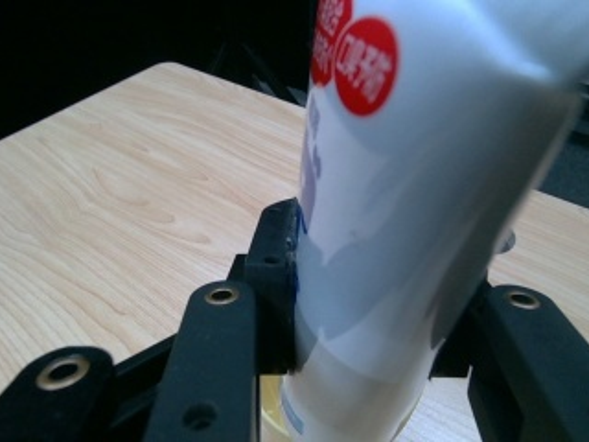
Prompt: Camera distance of point (94, 216)?
Response: 41.0 cm

Prompt: Judging from the image, how far is point (94, 216) from point (173, 279)?
Response: 12.7 cm

Prompt: Range to point (37, 350)?
Response: 31.1 cm

Prompt: Can you tell me which is farther away, point (540, 332) or point (13, 253)?
Response: point (13, 253)

Prompt: Which is farther from the spot the photo was taken from, point (37, 89) or point (508, 341)?
Response: point (37, 89)

Prompt: Tell me how far into the scene point (173, 279) sits, measured from the camera.
Response: 34.8 cm

